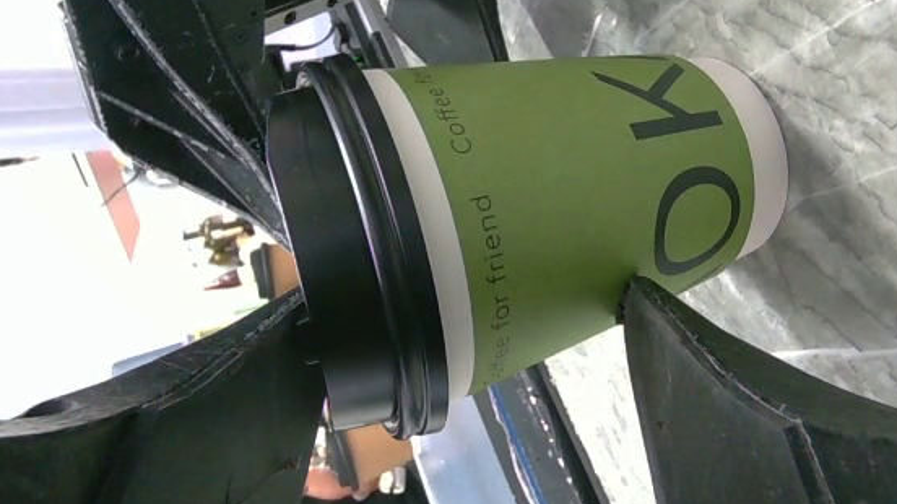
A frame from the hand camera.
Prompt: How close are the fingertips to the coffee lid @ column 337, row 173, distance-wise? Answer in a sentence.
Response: I'd put it at 49 millimeters.

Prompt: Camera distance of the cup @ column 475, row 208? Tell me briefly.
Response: Estimated at 120 millimeters.

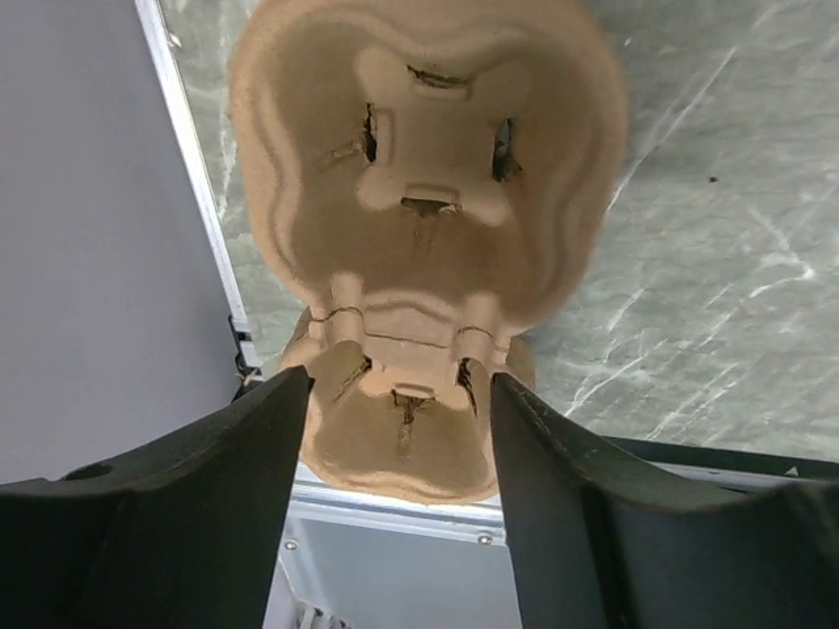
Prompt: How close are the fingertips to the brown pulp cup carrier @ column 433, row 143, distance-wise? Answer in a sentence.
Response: I'd put it at 83 millimeters.

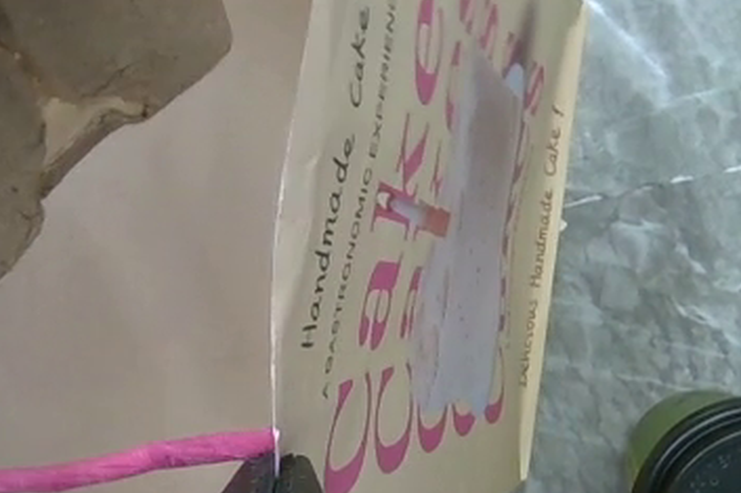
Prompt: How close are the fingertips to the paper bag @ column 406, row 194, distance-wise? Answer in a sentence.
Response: I'd put it at 66 millimeters.

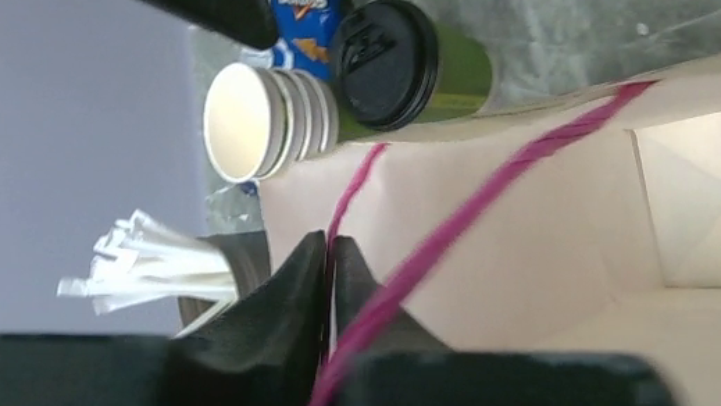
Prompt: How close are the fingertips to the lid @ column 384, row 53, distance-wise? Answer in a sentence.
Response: I'd put it at 237 millimeters.

